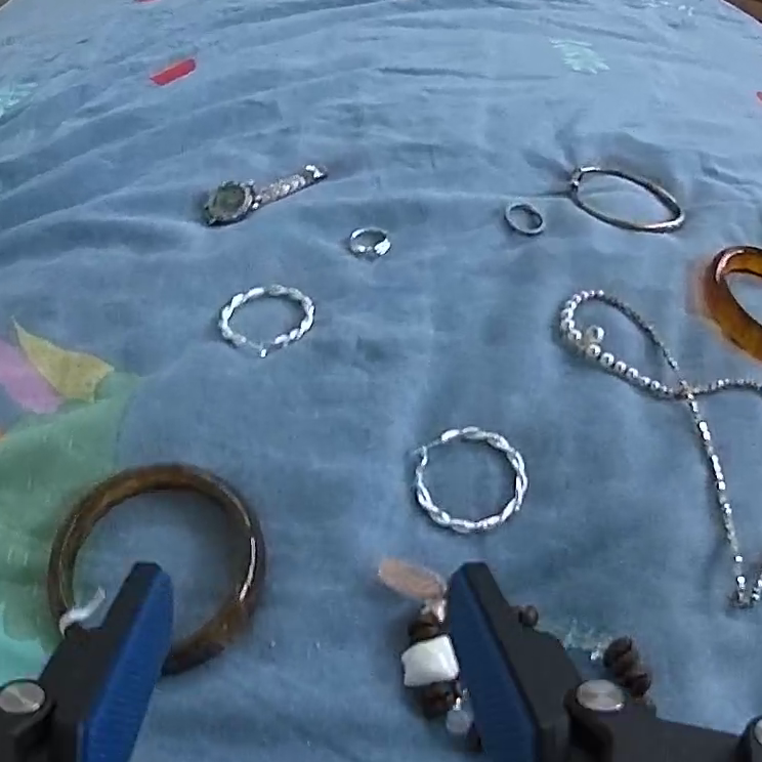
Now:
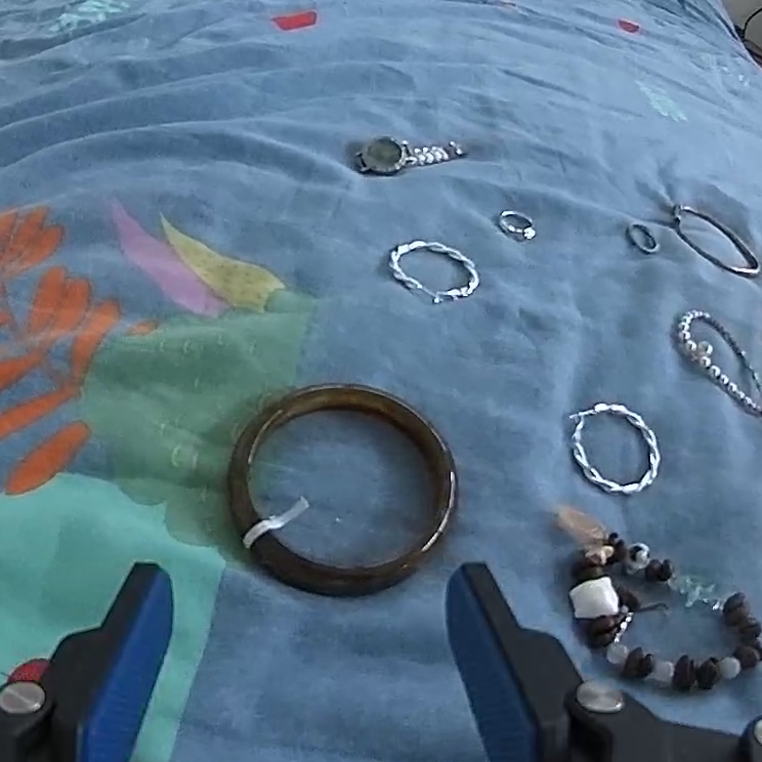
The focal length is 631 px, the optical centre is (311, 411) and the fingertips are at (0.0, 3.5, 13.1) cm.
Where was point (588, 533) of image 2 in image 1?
[419, 587]
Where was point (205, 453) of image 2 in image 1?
[34, 550]
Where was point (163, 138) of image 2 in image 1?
[23, 239]
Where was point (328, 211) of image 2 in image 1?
[161, 280]
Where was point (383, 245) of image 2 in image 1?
[216, 302]
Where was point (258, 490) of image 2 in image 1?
[79, 580]
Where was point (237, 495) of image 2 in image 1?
[53, 589]
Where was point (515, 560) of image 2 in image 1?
[332, 627]
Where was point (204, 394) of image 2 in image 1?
[34, 494]
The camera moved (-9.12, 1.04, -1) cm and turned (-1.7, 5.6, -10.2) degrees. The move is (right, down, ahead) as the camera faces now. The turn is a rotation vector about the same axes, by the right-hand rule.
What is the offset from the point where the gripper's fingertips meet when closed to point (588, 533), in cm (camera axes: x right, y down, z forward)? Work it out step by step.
Same point in image 1: (419, 587)
Lens distortion: too large to triangulate
Depth by eye ~ 20.2 cm
Right of the camera ~ 9.7 cm
Down from the camera ~ 4.2 cm
Offset = (right, down, depth) - fingertips = (9.7, 4.2, 20.2) - (0.0, 3.5, 13.1) = (9.7, 0.7, 7.1) cm
If I closed now, would that point be between the fingertips? no
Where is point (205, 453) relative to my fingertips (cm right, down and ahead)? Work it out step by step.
Same point in image 1: (34, 550)
Lens distortion: too large to triangulate
Depth by eye ~ 20.9 cm
Right of the camera = (x - centre x) * depth / focal length = (205 - 311) * 20.9 / 631 = -3.5 cm
Down from the camera = (y - centre y) * depth / focal length = (453 - 411) * 20.9 / 631 = 1.4 cm
Offset = (right, down, depth) - fingertips = (-3.5, 1.4, 20.9) - (0.0, 3.5, 13.1) = (-3.5, -2.1, 7.8) cm
If I closed now, would that point be between the fingertips? no
